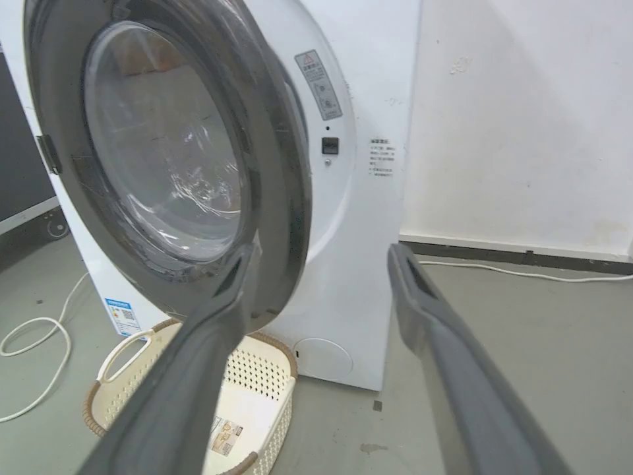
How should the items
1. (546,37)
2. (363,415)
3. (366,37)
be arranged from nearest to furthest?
(366,37) → (363,415) → (546,37)

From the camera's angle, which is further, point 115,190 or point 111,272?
point 111,272

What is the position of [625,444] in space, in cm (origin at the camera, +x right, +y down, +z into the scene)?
(53.2, 35.8, 52.7)

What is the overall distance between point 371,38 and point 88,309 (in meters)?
0.979

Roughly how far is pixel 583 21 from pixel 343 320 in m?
0.840

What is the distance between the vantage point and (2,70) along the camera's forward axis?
0.944m

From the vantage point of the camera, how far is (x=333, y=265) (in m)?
0.490

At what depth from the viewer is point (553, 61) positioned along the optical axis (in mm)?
733

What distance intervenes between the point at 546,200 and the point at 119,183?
1021 mm

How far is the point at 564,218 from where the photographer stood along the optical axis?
88.8cm

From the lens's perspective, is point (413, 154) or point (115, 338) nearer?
point (115, 338)

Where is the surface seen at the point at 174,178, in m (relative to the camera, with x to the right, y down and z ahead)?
(-0.232, -0.097, 0.523)

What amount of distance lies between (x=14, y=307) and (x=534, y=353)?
1.388 m

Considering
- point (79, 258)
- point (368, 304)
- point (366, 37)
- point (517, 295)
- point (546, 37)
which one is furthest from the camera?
point (79, 258)

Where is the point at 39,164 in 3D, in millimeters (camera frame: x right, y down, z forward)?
(-983, -259, 1104)

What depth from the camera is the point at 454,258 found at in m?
1.024

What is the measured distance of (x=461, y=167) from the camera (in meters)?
0.898

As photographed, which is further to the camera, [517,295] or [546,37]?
[517,295]

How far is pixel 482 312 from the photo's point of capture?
2.699 feet

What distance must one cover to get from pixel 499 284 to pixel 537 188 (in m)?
0.284

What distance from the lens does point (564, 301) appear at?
83.8cm

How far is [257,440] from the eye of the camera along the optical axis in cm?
56.3

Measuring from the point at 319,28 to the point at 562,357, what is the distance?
0.803 metres
